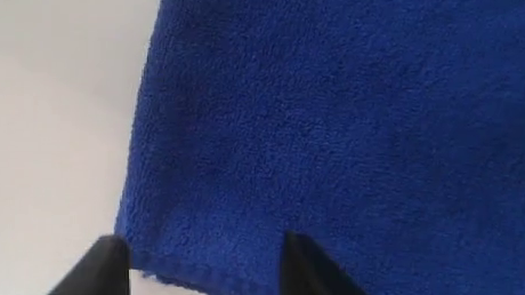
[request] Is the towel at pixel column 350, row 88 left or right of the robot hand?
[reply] right
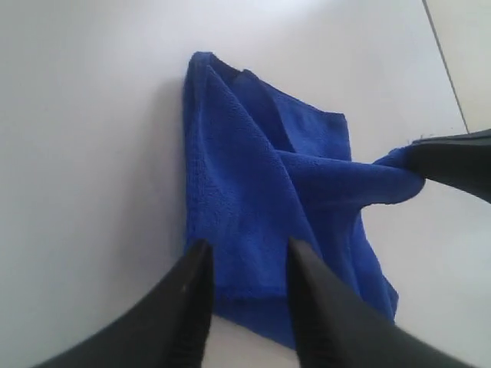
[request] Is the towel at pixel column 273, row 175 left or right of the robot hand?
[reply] right
